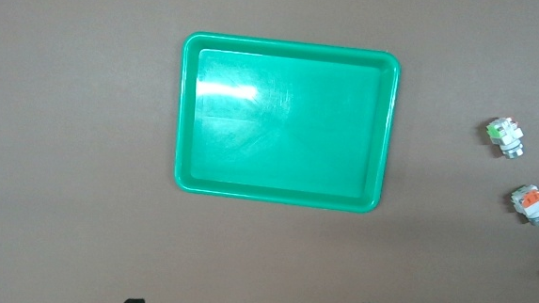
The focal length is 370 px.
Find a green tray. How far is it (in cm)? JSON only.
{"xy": [285, 123], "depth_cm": 60.0}
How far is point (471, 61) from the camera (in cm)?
57.1
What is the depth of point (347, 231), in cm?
62.8
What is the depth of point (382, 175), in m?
0.58
